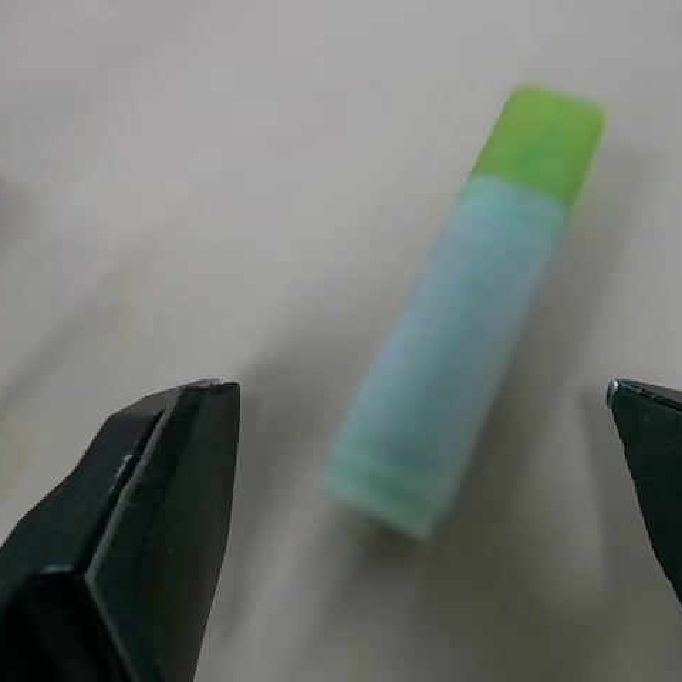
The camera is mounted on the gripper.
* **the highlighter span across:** 23 millimetres.
